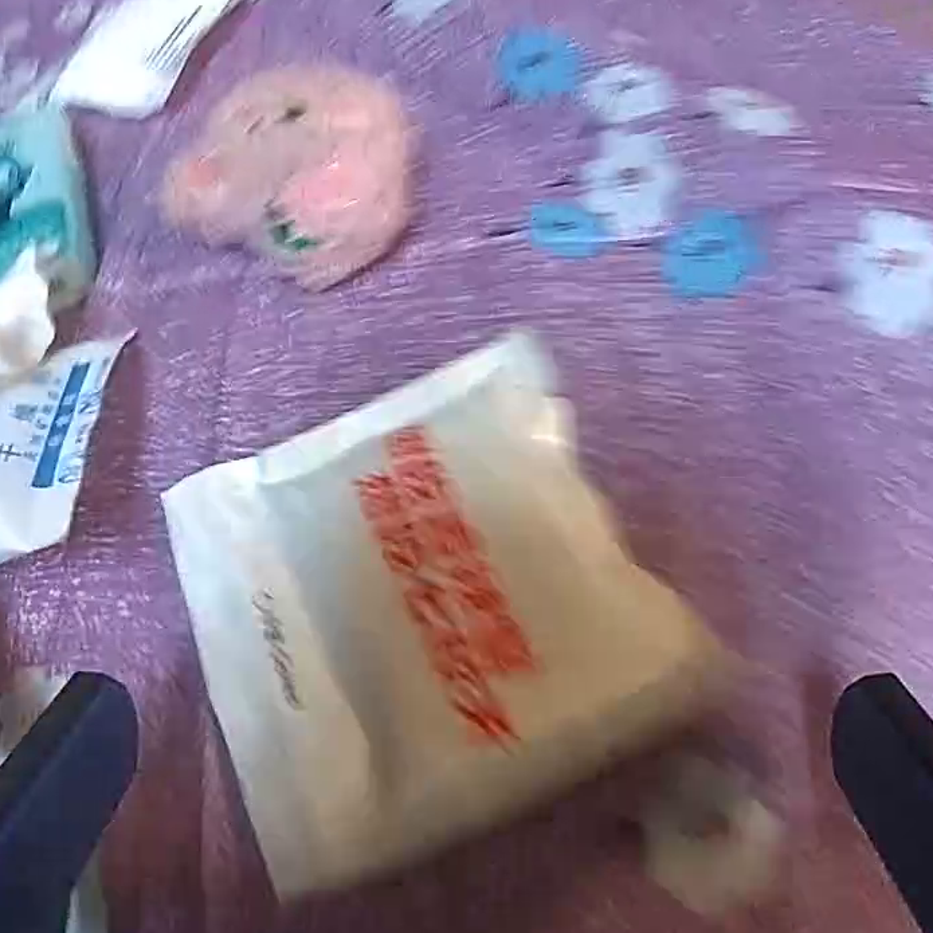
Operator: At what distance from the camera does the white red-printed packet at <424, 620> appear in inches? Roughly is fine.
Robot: around 5 in
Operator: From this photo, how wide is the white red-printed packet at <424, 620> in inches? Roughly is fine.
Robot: around 3 in
